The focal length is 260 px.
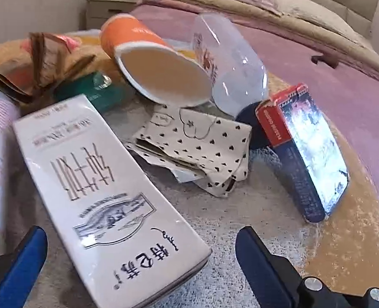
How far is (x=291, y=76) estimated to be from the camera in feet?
2.891

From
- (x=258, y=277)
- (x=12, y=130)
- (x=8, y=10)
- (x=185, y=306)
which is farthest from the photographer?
(x=8, y=10)

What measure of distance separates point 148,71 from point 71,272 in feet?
0.505

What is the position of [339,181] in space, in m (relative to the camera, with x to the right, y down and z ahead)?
(0.119, 0.019, 0.177)

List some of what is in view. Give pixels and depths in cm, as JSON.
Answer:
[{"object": "white carton", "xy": [102, 196], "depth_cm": 11.8}]

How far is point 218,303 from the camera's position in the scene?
123 mm

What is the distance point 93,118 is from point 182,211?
0.261 ft

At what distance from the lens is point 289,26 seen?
1.292 meters

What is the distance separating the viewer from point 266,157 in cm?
20.7

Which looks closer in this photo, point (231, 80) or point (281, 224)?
point (281, 224)

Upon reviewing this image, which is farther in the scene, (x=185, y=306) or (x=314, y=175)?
(x=314, y=175)

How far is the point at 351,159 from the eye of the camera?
0.751ft

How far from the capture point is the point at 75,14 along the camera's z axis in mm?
1667

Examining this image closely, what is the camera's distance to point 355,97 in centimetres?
93.9

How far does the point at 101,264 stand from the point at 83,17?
2.257 metres

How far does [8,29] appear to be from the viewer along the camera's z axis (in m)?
1.013

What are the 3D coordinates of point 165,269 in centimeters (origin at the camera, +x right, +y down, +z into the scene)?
(-0.9, 4.8, 9.8)

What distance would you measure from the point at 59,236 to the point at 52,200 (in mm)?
20
